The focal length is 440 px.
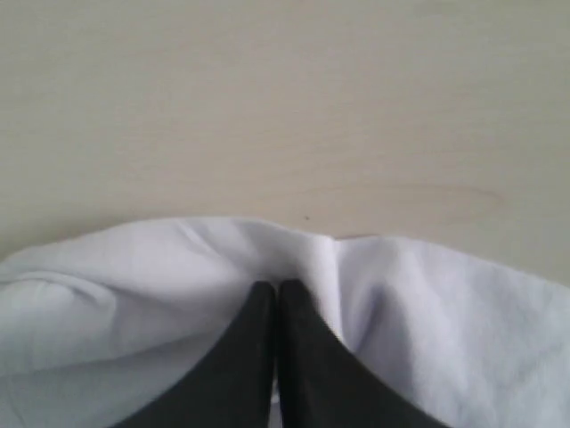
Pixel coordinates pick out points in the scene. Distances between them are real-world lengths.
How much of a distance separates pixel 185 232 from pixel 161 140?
1.40 inches

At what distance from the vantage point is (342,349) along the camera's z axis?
0.083 metres

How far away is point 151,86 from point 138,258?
0.194 ft

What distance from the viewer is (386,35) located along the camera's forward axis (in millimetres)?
130

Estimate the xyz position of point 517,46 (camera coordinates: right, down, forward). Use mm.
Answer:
(64, -41, 122)

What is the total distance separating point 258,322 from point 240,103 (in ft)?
0.243

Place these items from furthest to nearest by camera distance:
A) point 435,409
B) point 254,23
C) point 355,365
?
point 254,23 → point 435,409 → point 355,365

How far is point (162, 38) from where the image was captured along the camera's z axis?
0.148m

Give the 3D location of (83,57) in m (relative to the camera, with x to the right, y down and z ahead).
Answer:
(-0.070, -0.049, 0.155)

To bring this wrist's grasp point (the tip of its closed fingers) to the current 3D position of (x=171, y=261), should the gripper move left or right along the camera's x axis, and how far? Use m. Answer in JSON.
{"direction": "left", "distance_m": 0.031}

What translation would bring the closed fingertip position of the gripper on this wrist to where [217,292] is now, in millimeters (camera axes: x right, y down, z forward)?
(-18, -5, 3)

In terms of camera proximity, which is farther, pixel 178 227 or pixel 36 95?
pixel 36 95

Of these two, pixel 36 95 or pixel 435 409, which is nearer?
pixel 435 409

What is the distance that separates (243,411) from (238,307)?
0.062 metres

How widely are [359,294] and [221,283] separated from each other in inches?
1.51

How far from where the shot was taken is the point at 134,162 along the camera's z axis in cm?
14.3

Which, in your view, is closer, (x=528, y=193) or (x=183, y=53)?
(x=528, y=193)

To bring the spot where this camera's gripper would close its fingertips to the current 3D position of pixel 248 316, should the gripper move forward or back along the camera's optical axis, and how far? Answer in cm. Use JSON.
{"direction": "back", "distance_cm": 2.6}

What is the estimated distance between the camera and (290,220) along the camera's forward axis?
132 millimetres

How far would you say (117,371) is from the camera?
0.128m

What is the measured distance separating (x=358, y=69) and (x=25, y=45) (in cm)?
12.1

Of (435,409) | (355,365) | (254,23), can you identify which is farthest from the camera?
(254,23)

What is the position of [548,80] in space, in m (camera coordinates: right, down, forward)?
(0.071, -0.031, 0.119)

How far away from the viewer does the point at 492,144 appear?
4.76 inches

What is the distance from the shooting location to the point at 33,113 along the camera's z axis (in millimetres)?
155

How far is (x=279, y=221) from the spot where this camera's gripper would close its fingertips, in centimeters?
2.7

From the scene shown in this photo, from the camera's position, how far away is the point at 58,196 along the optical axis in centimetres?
14.8
